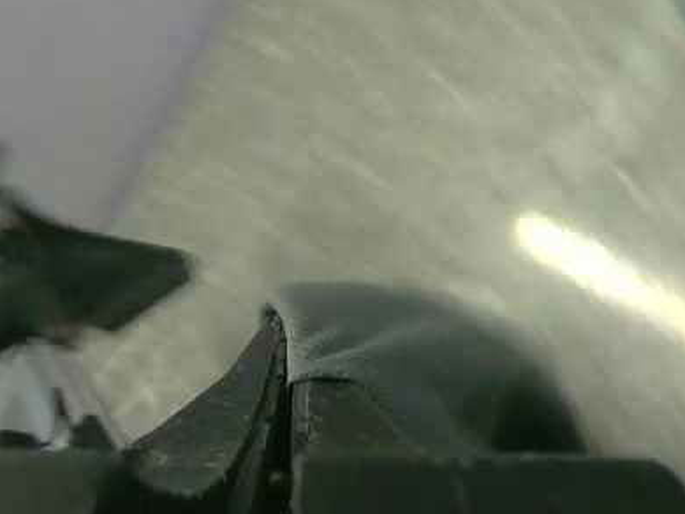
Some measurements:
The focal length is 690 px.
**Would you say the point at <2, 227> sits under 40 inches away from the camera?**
yes

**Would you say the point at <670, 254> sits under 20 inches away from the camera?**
yes

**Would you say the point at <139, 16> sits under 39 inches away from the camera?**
yes

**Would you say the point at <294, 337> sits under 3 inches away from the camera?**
no

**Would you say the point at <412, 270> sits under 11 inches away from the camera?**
no

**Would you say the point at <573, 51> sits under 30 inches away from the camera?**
yes

